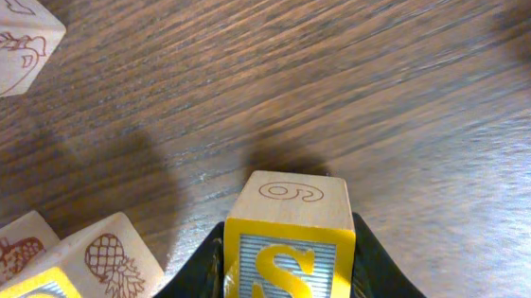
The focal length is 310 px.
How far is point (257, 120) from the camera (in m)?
0.100
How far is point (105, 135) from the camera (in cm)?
10.7
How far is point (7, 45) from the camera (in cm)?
8.5
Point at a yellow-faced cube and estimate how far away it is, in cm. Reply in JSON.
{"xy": [290, 237], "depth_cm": 7.4}
